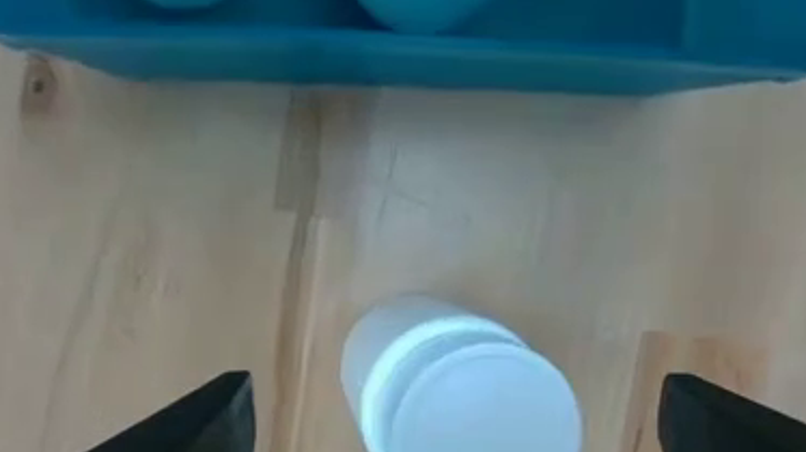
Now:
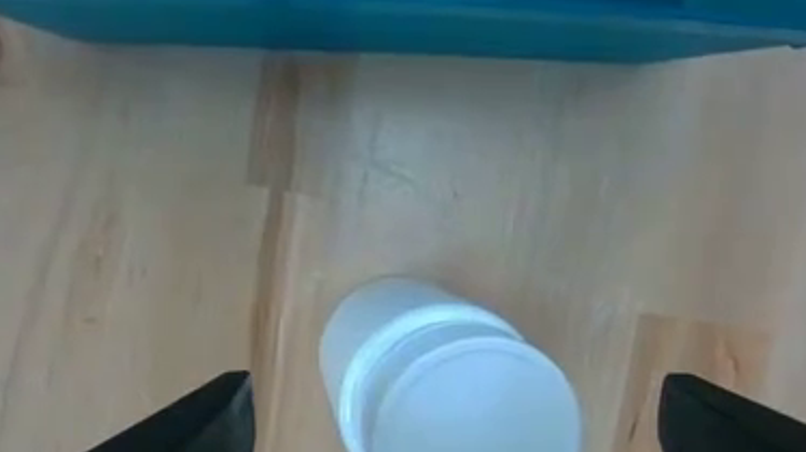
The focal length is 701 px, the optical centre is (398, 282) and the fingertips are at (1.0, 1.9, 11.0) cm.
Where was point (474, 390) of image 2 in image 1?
[482, 393]
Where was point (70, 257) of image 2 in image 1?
[112, 275]
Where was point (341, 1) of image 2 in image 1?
[359, 43]
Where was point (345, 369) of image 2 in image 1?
[365, 378]
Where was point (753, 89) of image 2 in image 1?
[750, 119]
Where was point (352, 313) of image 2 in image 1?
[370, 326]
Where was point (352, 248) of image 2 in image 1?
[370, 267]
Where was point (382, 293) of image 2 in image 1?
[398, 308]
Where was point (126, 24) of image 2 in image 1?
[171, 66]
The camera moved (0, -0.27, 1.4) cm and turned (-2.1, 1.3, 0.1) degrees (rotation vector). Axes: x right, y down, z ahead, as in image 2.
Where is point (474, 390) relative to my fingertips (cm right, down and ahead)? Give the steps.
In image 1: (482, 393)
Lens distortion: small
With the camera's turn undone = (482, 393) rotated by (2.1, -1.3, -0.1) degrees = (466, 366)
Disparity in y = 366 - 390 = -24 px
Pixels from centre = 366 - 282 = 84 px
Depth = (focal length · move down - pixels from centre · move ahead) / disparity = (701 · (-0.27) - 84 · 1.4) / (-24) = (-189.27 - 117.6) / (-24) = -306.87 / (-24) = 12.8 cm
Right of the camera = (x - centre x) · depth / focal length = (474 - 398) · 12.8 / 701 = 1.4 cm
Down from the camera = (y - centre y) · depth / focal length = (390 - 282) · 12.8 / 701 = 2.0 cm
From the fingertips = (right, down, depth) - fingertips = (1.4, 2.0, 12.8) - (1.0, 1.9, 11.0) = (0.4, 0.1, 1.8) cm
Is that point where the fingertips would close? no
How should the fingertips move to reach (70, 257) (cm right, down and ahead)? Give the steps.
In image 1: (112, 275)
Lens distortion: small
With the camera's turn undone = (112, 275) rotated by (2.1, -1.3, -0.1) degrees = (93, 250)
Disparity in x = 93 - 70 = 23 px
Pixels from centre = 93 - 398 = -305 px
Depth = (focal length · move right - pixels from centre · move ahead) / disparity = (701 · 0 - (-305) · 1.4) / 23 = (0 - (-427)) / 23 = 427 / 23 = 18.6 cm
Right of the camera = (x - centre x) · depth / focal length = (70 - 398) · 18.6 / 701 = -8.7 cm
Down from the camera = (y - centre y) · depth / focal length = (257 - 282) · 18.6 / 701 = -0.7 cm
From the fingertips = (right, down, depth) - fingertips = (-8.7, -0.7, 18.6) - (1.0, 1.9, 11.0) = (-9.7, -2.6, 7.6) cm
Is that point where the fingertips would close? no
